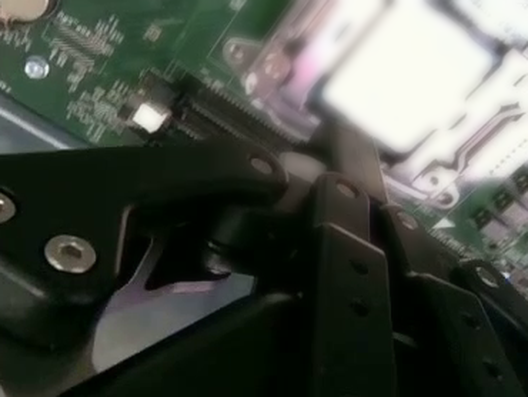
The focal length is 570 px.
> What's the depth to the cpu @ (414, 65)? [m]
0.175
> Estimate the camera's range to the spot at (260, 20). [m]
0.181
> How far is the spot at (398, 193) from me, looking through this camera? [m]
0.211
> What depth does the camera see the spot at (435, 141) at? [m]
0.191
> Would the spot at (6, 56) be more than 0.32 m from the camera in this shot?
No
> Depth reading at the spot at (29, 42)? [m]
0.193
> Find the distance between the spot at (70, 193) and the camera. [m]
0.086
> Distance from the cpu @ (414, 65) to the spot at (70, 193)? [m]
0.124
